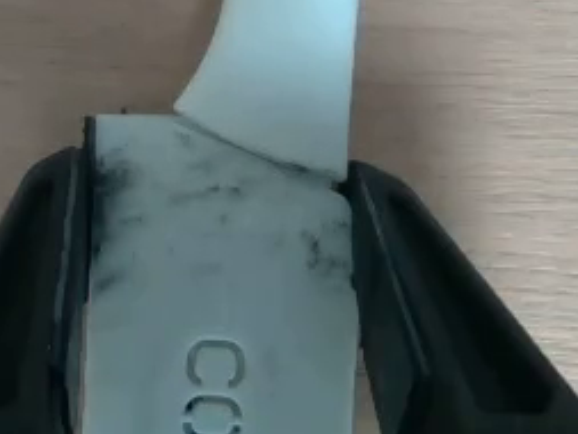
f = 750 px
How far is the blade at (222, 343) from where the picture was taken, in m?
0.113 m from the camera.

How far into the scene is pixel (23, 85), counting from the camera, in m?
0.124 m.

Could you check if pixel (538, 323) is closer to the camera than 0.3 m? Write 1 for yes and 0 for no.
1

Length of the straight line joining the blade at (222, 343) and pixel (129, 62), in m?
Somewhere around 0.052 m.

